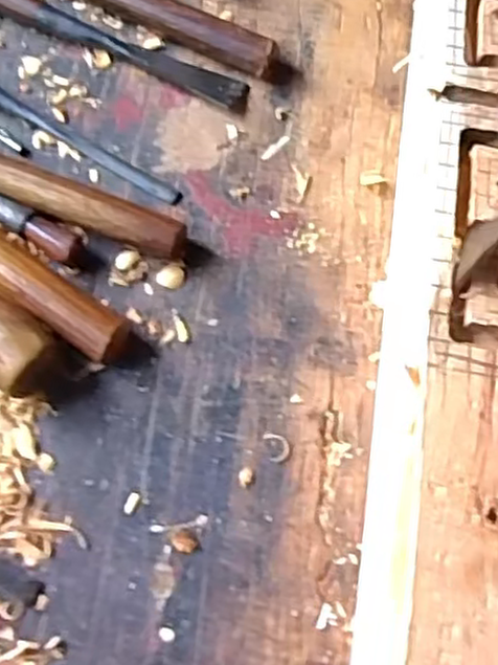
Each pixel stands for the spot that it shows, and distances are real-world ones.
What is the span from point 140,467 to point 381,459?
91 millimetres

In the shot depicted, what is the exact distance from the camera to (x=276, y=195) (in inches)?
12.97

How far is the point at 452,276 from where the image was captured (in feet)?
0.945

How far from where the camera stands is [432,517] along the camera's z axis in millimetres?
269

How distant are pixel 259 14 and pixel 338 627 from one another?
26.7cm

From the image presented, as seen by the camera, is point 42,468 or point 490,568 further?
point 42,468

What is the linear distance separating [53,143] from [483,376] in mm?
210

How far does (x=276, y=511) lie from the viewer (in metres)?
0.298

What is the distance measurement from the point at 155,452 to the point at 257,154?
13.5cm

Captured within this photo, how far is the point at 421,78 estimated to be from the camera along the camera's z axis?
0.317 meters

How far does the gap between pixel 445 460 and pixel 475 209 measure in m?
0.097

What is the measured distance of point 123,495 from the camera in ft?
0.987

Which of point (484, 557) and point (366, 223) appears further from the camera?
point (366, 223)

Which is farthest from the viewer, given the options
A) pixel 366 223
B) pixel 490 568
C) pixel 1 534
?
pixel 366 223

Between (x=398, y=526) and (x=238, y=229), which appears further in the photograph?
(x=238, y=229)

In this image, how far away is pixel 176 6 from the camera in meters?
0.335

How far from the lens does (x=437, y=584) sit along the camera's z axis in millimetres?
265

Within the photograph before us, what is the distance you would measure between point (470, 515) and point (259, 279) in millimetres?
118

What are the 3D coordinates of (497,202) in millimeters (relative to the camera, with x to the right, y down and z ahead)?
(100, -52, 296)

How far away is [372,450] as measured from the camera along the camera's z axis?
30.0cm

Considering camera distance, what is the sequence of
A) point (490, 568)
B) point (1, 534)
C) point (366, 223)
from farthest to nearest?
point (366, 223)
point (1, 534)
point (490, 568)

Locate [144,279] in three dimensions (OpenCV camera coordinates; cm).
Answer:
(-4.4, -2.4, 32.0)

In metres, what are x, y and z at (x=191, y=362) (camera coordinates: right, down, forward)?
(-0.023, 0.010, 0.312)
